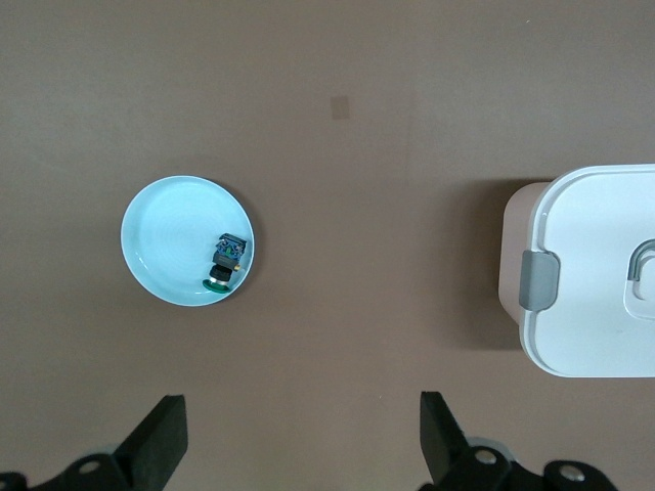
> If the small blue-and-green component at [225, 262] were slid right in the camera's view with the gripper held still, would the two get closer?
yes
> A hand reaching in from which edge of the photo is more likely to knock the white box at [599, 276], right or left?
right
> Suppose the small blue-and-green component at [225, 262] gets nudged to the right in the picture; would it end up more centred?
yes
